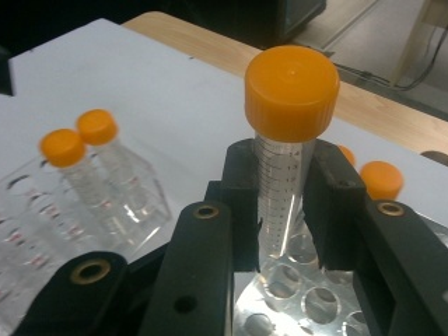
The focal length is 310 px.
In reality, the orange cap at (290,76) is 1.7 cm wide.
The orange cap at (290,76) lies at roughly 5.7 cm from the camera.
